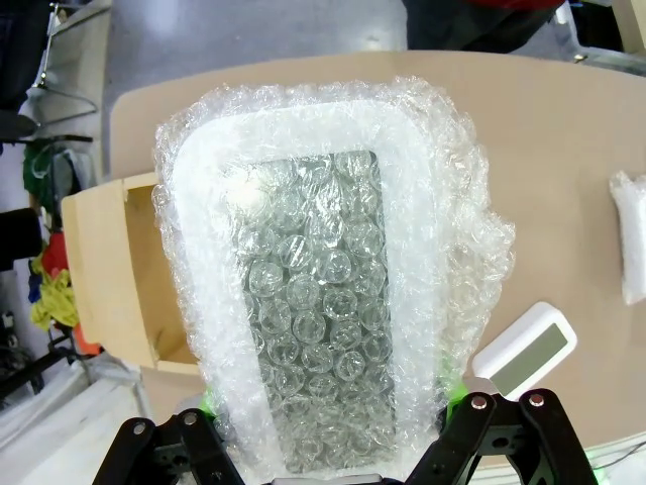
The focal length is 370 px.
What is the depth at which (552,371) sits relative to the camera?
43.3 cm

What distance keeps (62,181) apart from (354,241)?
1700 mm

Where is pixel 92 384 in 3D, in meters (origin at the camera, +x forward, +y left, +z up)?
(1.621, 1.271, -0.740)

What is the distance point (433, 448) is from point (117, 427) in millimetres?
1813

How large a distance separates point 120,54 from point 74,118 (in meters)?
0.402

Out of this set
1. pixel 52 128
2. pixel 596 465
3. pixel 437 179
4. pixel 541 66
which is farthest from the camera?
pixel 52 128

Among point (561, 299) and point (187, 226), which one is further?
point (561, 299)

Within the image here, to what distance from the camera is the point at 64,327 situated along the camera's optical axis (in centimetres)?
144.4

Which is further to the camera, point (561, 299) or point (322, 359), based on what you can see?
point (561, 299)

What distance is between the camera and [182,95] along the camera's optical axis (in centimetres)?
44.3

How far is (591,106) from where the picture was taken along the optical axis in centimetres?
36.4

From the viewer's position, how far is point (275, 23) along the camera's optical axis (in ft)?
4.072

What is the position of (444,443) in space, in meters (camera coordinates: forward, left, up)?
(0.086, -0.032, -0.052)

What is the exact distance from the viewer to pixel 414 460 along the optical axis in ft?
0.374

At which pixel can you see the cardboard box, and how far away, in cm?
(112,274), 42.4 cm

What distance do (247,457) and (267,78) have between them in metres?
0.426

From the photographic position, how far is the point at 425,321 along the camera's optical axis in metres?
0.099

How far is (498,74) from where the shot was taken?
0.381m
